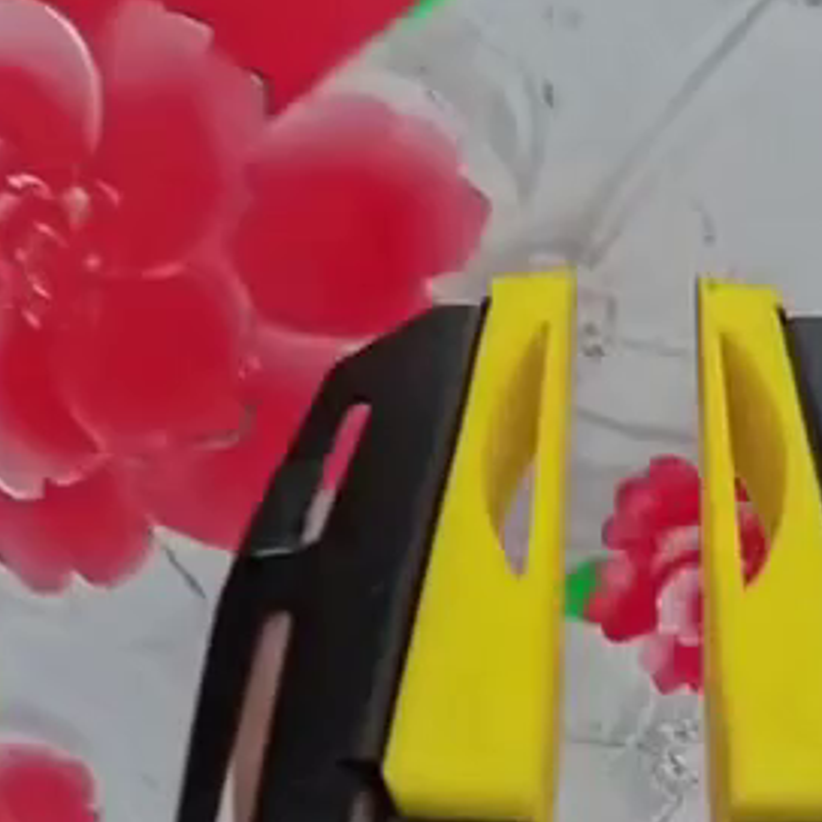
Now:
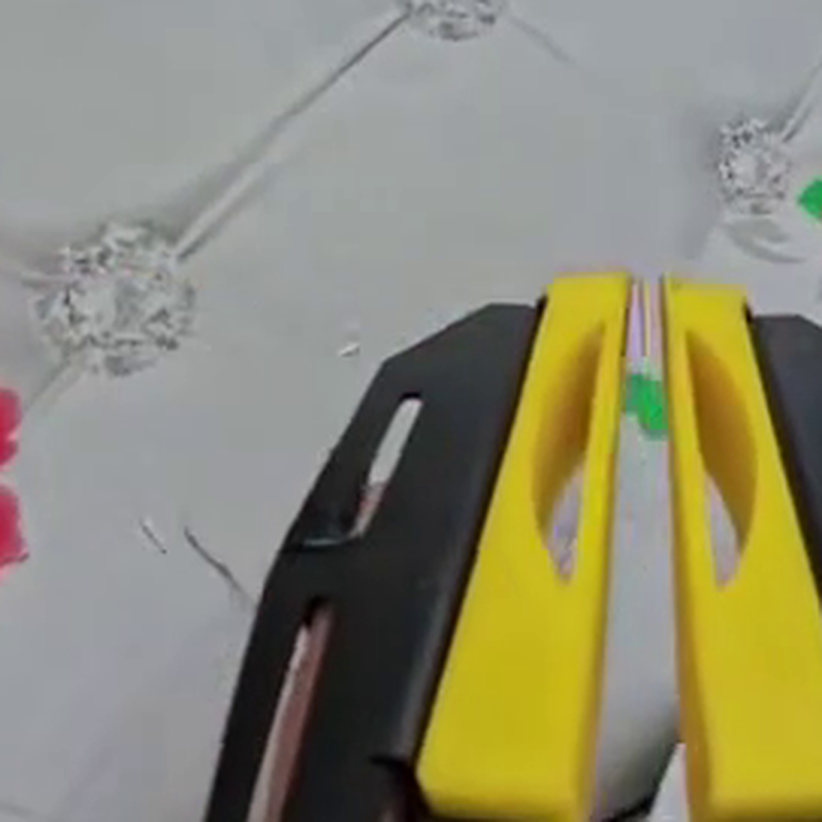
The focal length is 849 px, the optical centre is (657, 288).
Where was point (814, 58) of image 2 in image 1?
out of view
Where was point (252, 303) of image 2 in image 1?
out of view
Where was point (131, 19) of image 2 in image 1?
out of view
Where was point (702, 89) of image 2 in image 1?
out of view
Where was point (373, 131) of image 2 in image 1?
out of view
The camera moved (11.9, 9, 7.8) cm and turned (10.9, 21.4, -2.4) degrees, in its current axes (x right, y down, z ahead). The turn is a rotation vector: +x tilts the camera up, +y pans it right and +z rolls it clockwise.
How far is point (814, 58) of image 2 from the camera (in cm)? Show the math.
In image 1: out of view, so can't triangulate
Depth ≈ 33.9 cm
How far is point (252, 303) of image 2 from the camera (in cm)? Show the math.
In image 1: out of view, so can't triangulate
Depth ≈ 20.7 cm
